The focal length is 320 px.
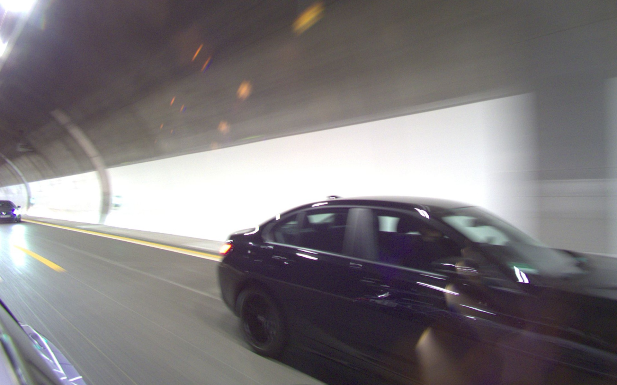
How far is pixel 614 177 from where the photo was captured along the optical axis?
454cm

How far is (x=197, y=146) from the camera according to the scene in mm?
11239

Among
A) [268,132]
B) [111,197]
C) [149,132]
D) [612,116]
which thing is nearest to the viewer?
[612,116]

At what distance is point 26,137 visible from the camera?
2160cm

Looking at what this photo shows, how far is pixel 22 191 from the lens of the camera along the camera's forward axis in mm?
32193

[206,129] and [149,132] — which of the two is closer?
[206,129]

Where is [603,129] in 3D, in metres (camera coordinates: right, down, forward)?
(4.26, -0.86, 4.57)

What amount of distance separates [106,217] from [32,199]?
19028 mm

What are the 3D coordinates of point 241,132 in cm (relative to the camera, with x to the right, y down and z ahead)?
(-184, -170, 946)

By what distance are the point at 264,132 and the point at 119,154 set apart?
10290 millimetres

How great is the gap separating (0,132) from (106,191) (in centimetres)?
1300

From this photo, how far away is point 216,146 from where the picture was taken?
34.6 feet

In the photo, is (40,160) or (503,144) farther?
(40,160)

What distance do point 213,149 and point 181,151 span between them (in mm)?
2016

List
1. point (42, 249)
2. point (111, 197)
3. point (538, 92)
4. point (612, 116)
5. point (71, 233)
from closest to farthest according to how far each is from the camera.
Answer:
point (612, 116)
point (538, 92)
point (42, 249)
point (71, 233)
point (111, 197)

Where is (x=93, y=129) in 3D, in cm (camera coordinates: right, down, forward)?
(-1007, -291, 1537)

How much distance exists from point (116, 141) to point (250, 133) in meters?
9.09

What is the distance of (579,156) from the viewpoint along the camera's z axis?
4769 mm

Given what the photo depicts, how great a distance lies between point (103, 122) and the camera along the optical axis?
1451cm

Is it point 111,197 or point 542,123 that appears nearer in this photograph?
point 542,123

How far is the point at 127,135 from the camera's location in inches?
549

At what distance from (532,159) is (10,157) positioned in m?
37.1

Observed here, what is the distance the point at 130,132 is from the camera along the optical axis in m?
13.6
